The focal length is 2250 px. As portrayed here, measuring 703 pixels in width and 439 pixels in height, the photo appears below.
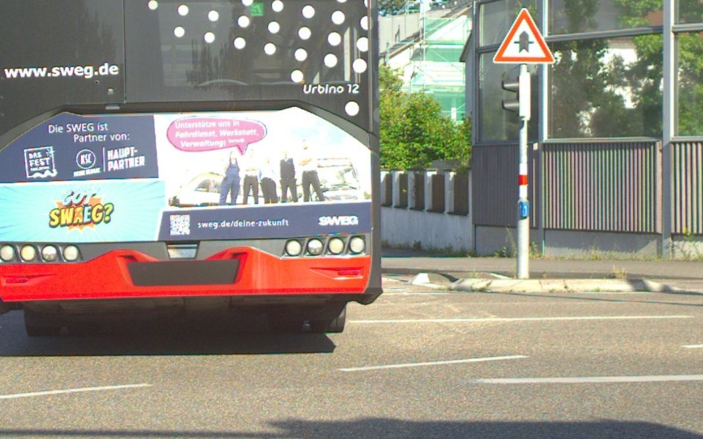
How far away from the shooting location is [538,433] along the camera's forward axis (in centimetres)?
1143

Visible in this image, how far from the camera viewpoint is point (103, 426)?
11576 millimetres

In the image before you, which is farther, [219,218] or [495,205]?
[495,205]

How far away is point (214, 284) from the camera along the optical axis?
13870mm

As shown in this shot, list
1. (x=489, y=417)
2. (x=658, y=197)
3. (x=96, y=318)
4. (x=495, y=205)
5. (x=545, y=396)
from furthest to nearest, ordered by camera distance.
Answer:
(x=495, y=205) > (x=658, y=197) > (x=96, y=318) > (x=545, y=396) > (x=489, y=417)

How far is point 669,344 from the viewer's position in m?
16.0

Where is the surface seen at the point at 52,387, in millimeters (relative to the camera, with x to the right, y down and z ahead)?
(-1769, 992, 13314)

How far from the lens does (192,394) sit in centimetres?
1308

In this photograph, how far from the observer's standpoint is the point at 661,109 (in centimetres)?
4300

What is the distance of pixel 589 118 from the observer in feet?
148

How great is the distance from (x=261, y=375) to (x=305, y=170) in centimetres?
129

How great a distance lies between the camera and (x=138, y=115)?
13.8 meters

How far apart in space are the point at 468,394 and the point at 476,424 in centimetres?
152

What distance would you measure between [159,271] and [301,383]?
1150 millimetres

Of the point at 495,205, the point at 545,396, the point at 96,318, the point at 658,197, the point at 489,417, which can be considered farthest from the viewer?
the point at 495,205

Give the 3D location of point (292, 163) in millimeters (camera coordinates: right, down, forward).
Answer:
(-361, -347, 13862)

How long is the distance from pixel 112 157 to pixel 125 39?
729 mm

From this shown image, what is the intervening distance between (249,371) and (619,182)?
1190 inches

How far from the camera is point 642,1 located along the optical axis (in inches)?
1710

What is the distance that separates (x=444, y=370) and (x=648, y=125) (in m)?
30.0

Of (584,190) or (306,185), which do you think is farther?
(584,190)

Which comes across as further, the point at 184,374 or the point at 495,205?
the point at 495,205

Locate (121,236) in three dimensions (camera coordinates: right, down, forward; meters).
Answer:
(-1.41, 0.10, 13.79)
